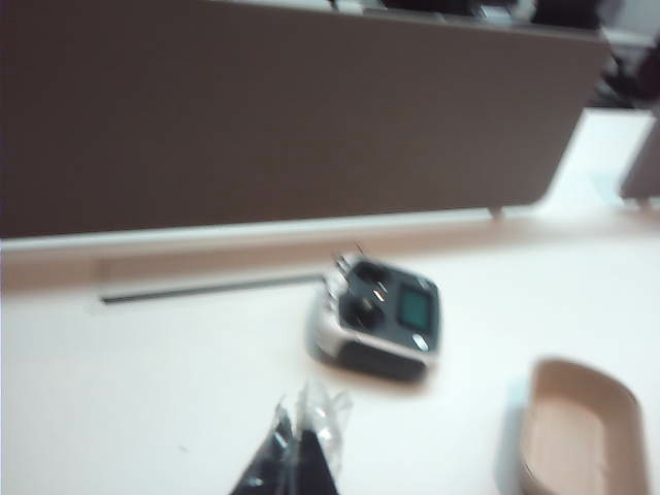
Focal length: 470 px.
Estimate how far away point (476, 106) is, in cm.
71.6
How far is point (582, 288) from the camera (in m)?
0.742
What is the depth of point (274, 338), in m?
0.562
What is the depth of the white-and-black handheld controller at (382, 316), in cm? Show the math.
Real size ≈ 14.4 cm
Opposite edges: (321, 303), (440, 330)
Apparent size = √((440 - 321)² + (330 - 303)²) = 122 px
Depth = focal length × real size / apparent size = 470 × 14.4 / 122 = 55.5 cm
